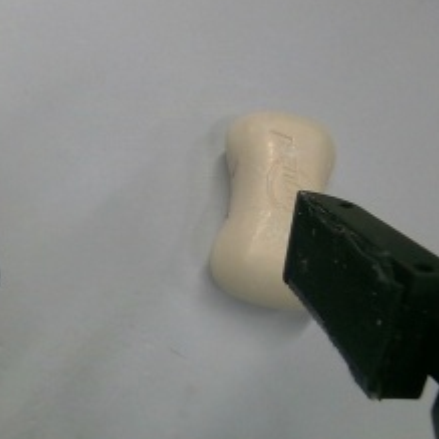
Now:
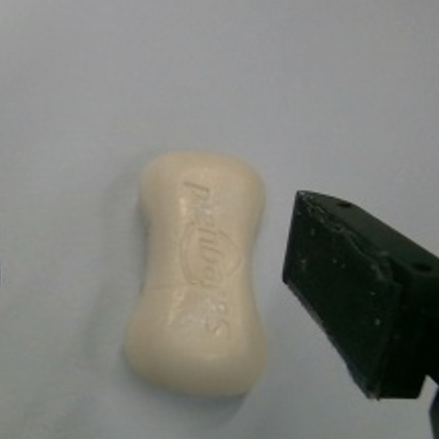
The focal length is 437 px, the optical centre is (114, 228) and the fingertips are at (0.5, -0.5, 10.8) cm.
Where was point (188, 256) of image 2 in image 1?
[274, 186]
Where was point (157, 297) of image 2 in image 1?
[245, 216]
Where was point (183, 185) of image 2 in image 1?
[270, 133]
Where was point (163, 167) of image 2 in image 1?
[252, 120]
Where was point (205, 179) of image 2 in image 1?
[289, 130]
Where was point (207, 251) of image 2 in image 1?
[289, 184]
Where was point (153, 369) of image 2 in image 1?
[234, 281]
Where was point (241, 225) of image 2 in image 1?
[318, 168]
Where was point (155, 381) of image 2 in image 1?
[234, 293]
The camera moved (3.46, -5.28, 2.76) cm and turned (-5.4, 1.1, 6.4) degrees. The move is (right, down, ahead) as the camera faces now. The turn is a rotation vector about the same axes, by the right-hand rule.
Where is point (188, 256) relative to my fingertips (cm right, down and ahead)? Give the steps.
Same point in image 1: (274, 186)
Lens distortion: small
With the camera's turn undone = (274, 186) rotated by (5.4, -1.1, -6.4) degrees = (259, 127)
Disparity in y = 127 − 256 = -129 px
Pixels from centre = 127 − 228 = -101 px
Depth = (focal length × move down − pixels from centre × move ahead) ÷ disparity = (437 × (-5.28) − (-101) × 2.76) ÷ (-129) = (-2307.36 − (-278.76)) ÷ (-129) = -2028.6 ÷ (-129) = 15.7 cm
Right of the camera = (x − centre x) × depth ÷ focal length = (188 − 114) × 15.7 ÷ 437 = 2.7 cm
Down from the camera = (y − centre y) × depth ÷ focal length = (256 − 228) × 15.7 ÷ 437 = 1.0 cm
Offset = (right, down, depth) − fingertips = (2.7, 1.0, 15.7) − (0.5, -0.5, 10.8) = (2.2, 1.5, 4.9) cm
Between the fingers? no
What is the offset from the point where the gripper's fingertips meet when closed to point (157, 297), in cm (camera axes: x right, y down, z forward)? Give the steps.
Same point in image 1: (245, 216)
Lens distortion: small
With the camera's turn undone = (245, 216) rotated by (5.4, -1.1, -6.4) degrees = (233, 161)
Disparity in y = 161 − 297 = -136 px
Pixels from centre = 161 − 228 = -67 px
Depth = (focal length × move down − pixels from centre × move ahead) ÷ disparity = (437 × (-5.28) − (-67) × 2.76) ÷ (-136) = (-2307.36 − (-184.92)) ÷ (-136) = -2122.44 ÷ (-136) = 15.6 cm
Right of the camera = (x − centre x) × depth ÷ focal length = (157 − 114) × 15.6 ÷ 437 = 1.5 cm
Down from the camera = (y − centre y) × depth ÷ focal length = (297 − 228) × 15.6 ÷ 437 = 2.5 cm
Offset = (right, down, depth) − fingertips = (1.5, 2.5, 15.6) − (0.5, -0.5, 10.8) = (1.0, 3.0, 4.8) cm
Between the fingers? no
